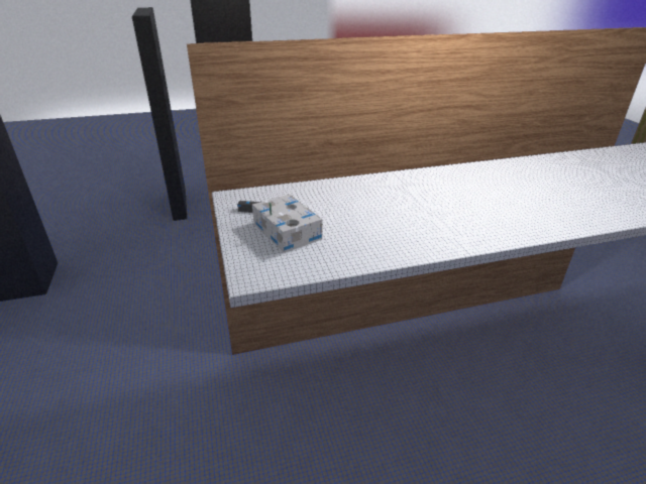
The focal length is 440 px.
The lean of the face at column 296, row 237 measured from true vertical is 0°.
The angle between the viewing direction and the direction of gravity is 57°.
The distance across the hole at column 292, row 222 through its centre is 0.034 m.
